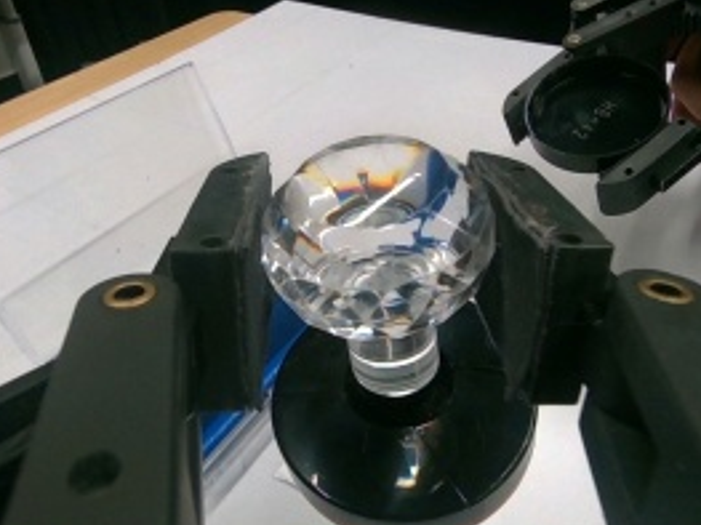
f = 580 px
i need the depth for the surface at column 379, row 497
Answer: The z-distance from the camera to the surface at column 379, row 497 is 10.2 cm.
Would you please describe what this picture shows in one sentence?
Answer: A dark two-jawed gripper is positioned around a clear faceted knob with a round black base, over a white surface with a clear plastic piece at the left and another dark mechanical device at the upper right.
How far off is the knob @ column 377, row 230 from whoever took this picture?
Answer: The depth of the knob @ column 377, row 230 is 8.6 cm.
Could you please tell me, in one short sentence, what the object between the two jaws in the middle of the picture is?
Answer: It is a clear, faceted, crystal-like knob on a short stem.
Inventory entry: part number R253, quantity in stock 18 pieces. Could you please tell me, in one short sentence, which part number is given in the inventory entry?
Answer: The part number given is R253.
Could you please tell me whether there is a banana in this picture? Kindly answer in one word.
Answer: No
